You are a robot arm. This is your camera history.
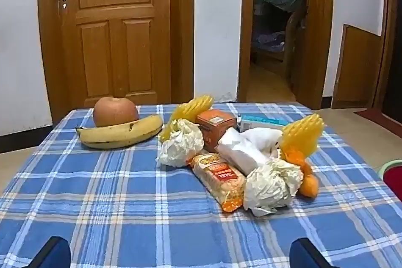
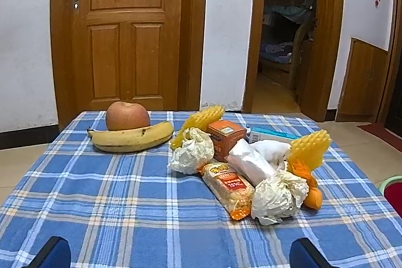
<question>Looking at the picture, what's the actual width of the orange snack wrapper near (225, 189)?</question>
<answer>around 4.1 cm</answer>
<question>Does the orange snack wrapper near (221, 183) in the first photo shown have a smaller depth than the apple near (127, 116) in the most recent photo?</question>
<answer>yes</answer>
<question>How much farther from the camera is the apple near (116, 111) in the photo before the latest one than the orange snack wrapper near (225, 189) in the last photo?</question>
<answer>9.7 cm</answer>
